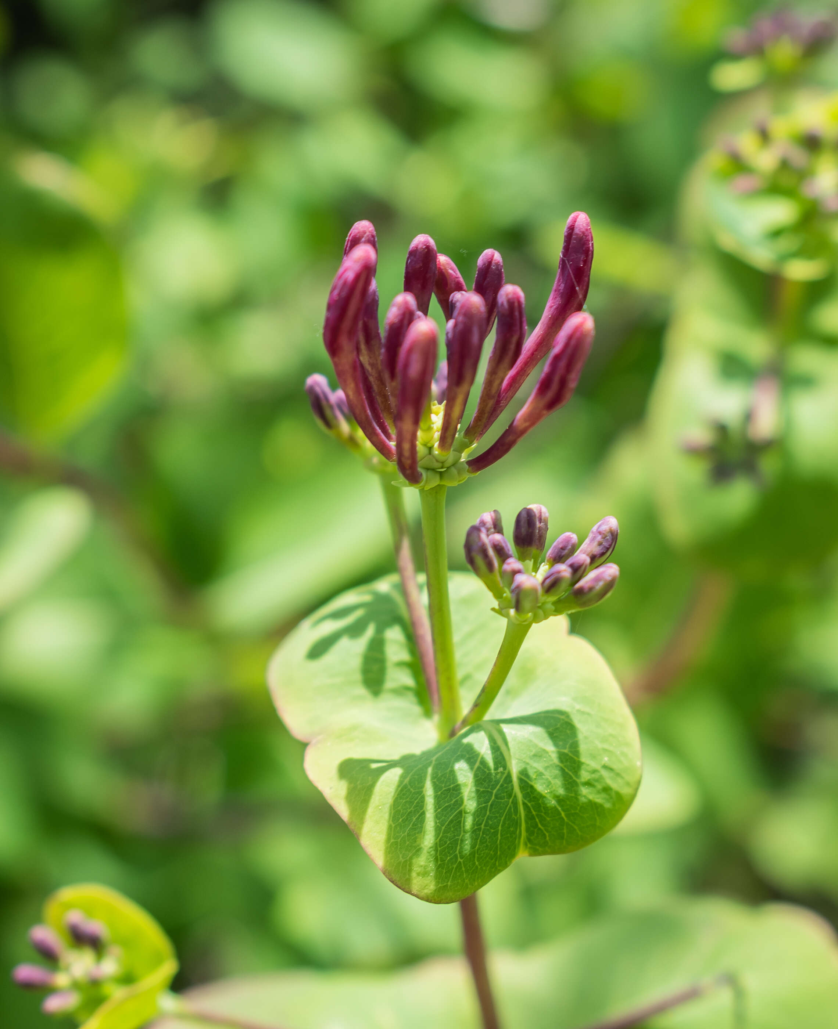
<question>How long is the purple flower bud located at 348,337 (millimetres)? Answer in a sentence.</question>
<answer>It measures roughly 26 mm.</answer>
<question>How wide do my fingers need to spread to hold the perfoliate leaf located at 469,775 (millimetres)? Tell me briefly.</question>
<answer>Just about 51 mm.</answer>
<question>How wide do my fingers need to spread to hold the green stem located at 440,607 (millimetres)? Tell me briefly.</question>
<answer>3 mm, roughly.</answer>
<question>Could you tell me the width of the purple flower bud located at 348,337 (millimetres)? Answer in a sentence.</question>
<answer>I'd put it at 4 mm.</answer>
